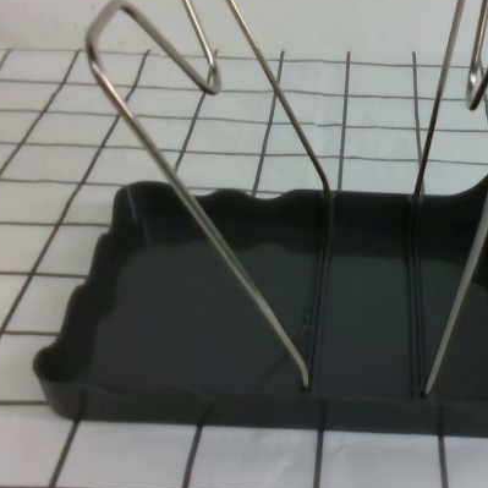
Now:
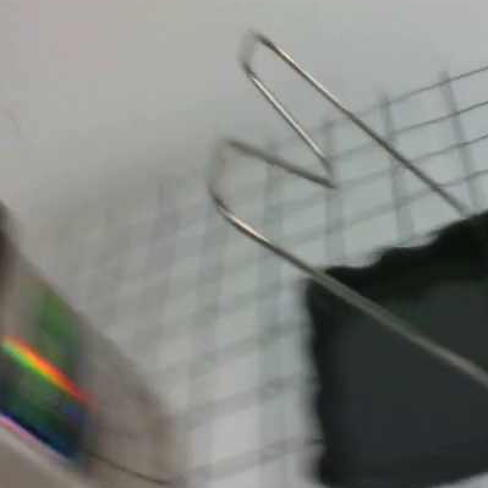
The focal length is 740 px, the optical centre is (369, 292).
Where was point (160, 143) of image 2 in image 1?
[28, 4]
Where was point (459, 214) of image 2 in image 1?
[322, 186]
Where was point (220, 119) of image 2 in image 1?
[104, 4]
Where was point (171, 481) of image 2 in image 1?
out of view
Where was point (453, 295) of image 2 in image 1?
[285, 261]
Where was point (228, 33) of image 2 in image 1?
out of view
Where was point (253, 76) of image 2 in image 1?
out of view
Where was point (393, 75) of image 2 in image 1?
[300, 35]
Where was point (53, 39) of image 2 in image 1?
out of view
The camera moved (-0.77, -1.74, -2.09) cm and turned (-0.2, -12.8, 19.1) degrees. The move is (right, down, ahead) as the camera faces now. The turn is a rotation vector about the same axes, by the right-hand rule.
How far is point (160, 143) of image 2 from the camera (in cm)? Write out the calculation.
In image 1: (28, 4)
Lens distortion: small
With the camera's turn undone = (28, 4) rotated by (0.2, 12.8, -19.1) degrees = (142, 116)
Shift in y = 116 − 143 = -27 px
Pixels from centre = 116 − 292 = -176 px
Depth = (focal length × move down − pixels from centre × move ahead) / shift = (740 × (-1.74) − (-176) × (-2.09)) / (-27) = (-1287.6 − 367.84) / (-27) = -1655.44 / (-27) = 61.3 cm
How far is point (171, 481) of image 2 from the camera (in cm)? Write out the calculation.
In image 1: out of view, so can't triangulate
Depth by eye ≈ 38.4 cm
